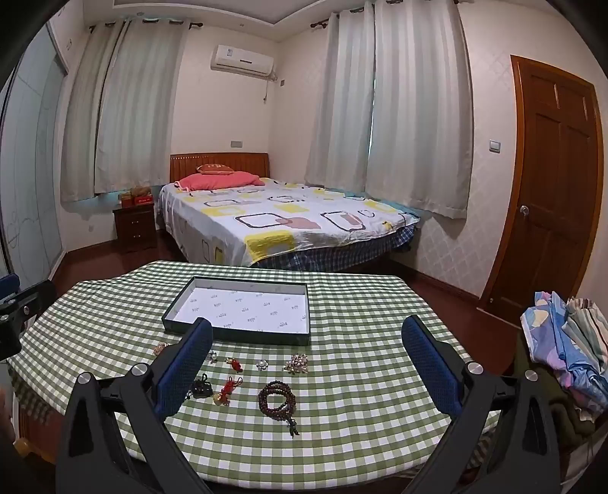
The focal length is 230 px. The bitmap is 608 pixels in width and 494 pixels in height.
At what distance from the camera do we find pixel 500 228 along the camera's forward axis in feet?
4.081

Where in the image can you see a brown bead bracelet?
(276, 399)

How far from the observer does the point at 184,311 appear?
0.516 meters

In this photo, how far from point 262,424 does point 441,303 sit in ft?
5.497

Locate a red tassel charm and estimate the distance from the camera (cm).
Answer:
(228, 391), 32.4 cm

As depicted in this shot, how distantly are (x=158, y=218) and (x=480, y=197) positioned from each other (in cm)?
312.1

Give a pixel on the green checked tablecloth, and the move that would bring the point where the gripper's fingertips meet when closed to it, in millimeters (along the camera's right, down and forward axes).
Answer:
(361, 399), offset (91, 211, 208)

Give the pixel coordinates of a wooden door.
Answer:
(550, 182)

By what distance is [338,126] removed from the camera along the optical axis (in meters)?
1.991

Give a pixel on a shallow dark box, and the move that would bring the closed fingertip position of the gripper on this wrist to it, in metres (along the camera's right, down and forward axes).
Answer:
(235, 336), offset (-0.149, 0.132, 0.315)

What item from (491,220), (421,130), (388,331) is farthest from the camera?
(421,130)

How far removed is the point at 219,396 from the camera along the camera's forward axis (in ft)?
1.022

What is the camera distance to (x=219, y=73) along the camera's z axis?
2.145m

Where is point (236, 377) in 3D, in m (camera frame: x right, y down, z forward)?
(-0.128, 0.221, 0.365)

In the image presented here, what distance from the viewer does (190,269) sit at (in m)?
0.765

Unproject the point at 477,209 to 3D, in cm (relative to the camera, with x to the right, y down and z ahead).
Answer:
(125.0, -32.8, 135.7)

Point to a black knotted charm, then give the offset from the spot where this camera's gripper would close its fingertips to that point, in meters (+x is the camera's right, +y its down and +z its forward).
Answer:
(201, 387), offset (-0.181, 0.190, 0.191)

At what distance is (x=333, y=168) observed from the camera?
2.160m

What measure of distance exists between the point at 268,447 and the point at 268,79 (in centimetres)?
367.6

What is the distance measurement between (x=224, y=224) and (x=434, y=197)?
1485 mm

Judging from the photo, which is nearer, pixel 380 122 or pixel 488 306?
pixel 488 306

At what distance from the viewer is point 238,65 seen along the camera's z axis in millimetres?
2140

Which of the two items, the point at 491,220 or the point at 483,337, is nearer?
the point at 483,337
